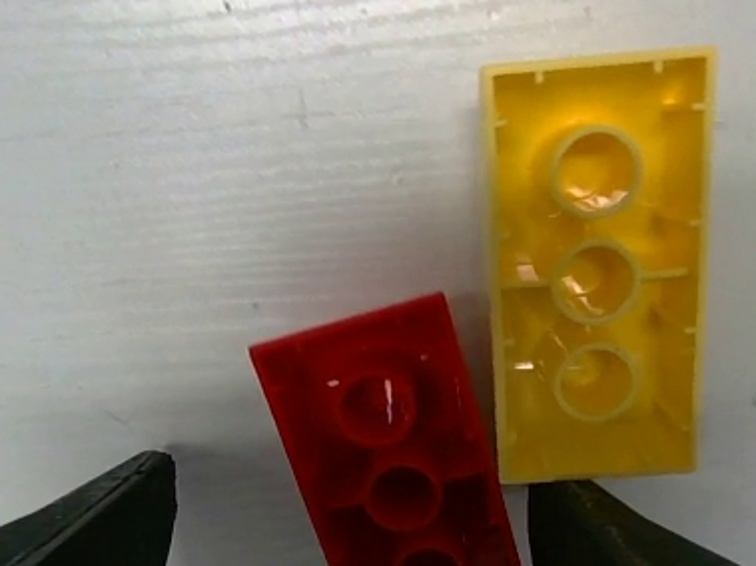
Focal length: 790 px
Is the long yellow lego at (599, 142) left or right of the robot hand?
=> Right
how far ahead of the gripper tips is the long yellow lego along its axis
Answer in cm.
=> 1.5 cm
